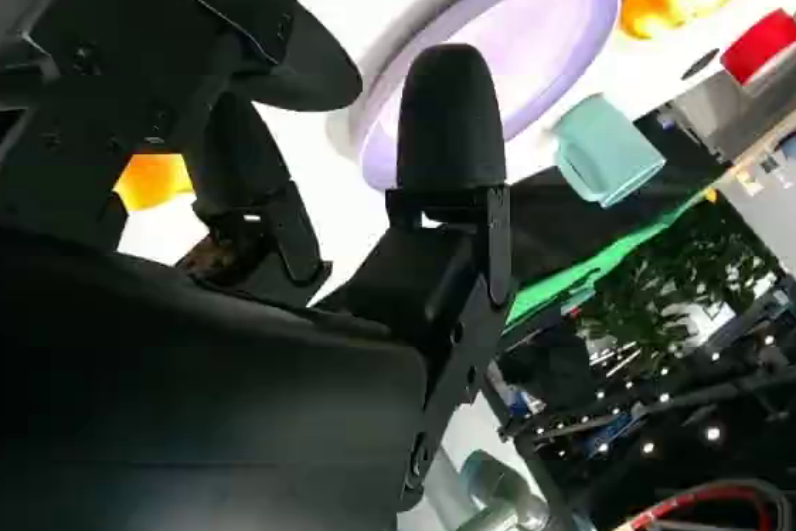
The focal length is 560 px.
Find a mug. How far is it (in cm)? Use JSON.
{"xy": [606, 147], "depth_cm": 54.2}
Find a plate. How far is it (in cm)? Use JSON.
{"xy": [529, 33], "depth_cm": 35.7}
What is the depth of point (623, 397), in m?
4.367
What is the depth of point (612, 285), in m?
3.937
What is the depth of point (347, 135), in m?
0.332
